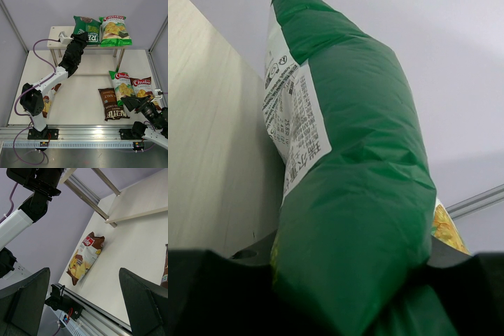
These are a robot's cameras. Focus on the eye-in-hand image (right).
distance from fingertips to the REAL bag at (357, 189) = 8.0 centimetres
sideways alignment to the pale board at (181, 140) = 8.1 centimetres to the left
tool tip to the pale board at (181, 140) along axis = 1.0 centimetres
